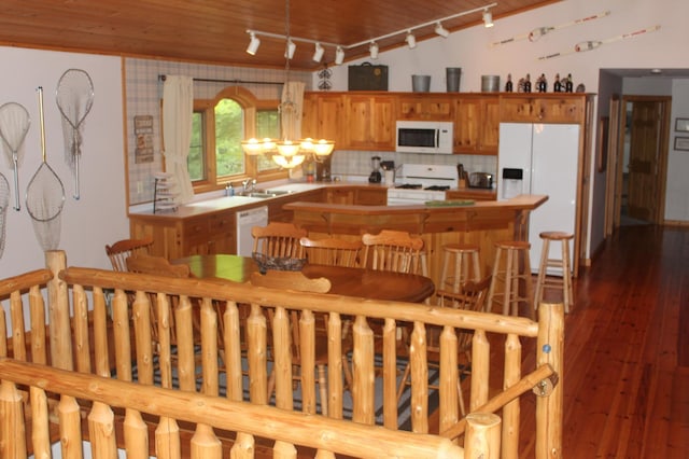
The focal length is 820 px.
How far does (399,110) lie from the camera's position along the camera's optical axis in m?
10.5

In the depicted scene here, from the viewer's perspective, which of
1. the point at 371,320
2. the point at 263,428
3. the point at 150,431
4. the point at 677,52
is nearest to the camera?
the point at 263,428

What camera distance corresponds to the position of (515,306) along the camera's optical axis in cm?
757

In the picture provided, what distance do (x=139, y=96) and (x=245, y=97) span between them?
2060 mm

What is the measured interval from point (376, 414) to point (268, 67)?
5.87 m

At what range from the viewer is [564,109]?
9.45 metres

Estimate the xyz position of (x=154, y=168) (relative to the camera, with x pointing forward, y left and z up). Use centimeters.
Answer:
(812, 187, 60)

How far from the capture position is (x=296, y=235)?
632 cm

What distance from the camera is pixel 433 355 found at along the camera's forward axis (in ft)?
16.9

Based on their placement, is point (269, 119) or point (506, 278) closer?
point (506, 278)

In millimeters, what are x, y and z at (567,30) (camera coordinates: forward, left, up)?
(9852, -2668, 2372)

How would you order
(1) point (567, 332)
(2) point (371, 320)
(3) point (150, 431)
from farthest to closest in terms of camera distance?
(1) point (567, 332), (2) point (371, 320), (3) point (150, 431)

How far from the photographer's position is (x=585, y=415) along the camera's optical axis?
526 cm

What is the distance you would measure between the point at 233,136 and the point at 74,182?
291cm

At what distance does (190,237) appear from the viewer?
766 centimetres

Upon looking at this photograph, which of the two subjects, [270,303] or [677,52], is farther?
[677,52]

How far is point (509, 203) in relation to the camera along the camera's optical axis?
7.71m

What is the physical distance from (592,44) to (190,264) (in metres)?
6.09

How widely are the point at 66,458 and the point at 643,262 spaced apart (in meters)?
8.97

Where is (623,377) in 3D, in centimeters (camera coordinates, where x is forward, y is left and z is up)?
(602, -204, -108)

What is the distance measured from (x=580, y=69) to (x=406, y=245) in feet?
16.9

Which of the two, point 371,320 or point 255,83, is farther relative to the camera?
point 255,83

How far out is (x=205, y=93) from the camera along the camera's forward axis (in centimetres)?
881
